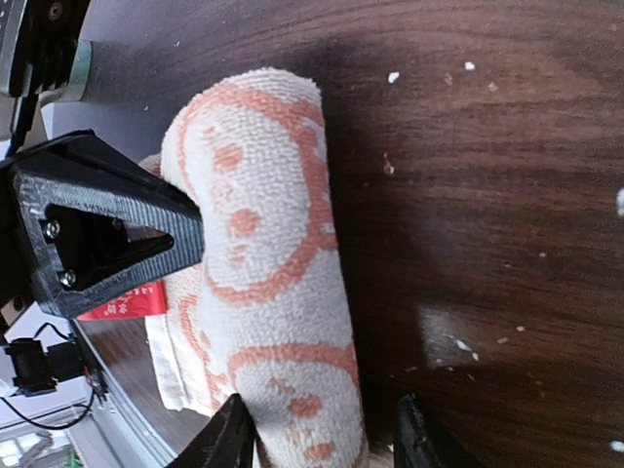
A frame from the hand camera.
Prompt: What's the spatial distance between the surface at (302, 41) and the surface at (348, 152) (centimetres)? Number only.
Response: 4.4

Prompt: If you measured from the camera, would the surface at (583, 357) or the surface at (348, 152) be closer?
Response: surface at (583, 357)

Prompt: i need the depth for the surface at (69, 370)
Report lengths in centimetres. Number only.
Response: 38.7

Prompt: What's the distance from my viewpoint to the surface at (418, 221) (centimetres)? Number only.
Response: 8.5

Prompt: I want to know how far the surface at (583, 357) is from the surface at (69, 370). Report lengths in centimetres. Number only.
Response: 59.1

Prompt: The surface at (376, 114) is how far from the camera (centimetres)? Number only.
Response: 8.8

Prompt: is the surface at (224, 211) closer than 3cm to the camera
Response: No.

